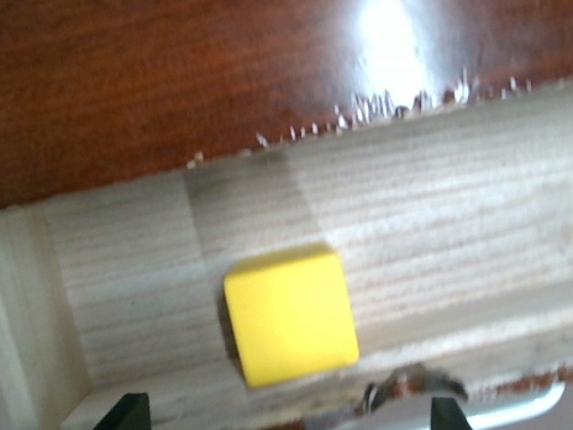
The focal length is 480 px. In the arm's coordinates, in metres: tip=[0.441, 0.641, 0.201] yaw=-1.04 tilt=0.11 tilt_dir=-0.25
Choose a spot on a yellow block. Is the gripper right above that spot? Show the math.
Yellow block: pixel (289, 307)
Going straight down, the gripper lands at: (293, 367)
Offset right in the picture ≈ -0.001 m
Offset up in the picture ≈ 0.027 m
Picture right, in the arm's axes = (cos(yaw), sin(yaw)) = (cos(-1.04), sin(-1.04)) = (0.506, -0.862)
Picture up, in the arm's axes = (-sin(yaw), cos(yaw)) = (0.862, 0.506)
Move = offset right * picture right + offset up * picture up = -0.001 * (0.506, -0.862) + 0.027 * (0.862, 0.506) = (0.023, 0.015) m
Target = tip + move = (0.441, 0.641) + (0.023, 0.015) = (0.464, 0.656) m
Distance to move = sqrt(0.023^2 + 0.015^2) = 0.027 m
Lined up (within 0.02 m)? 0.027 >= 0.02, so no
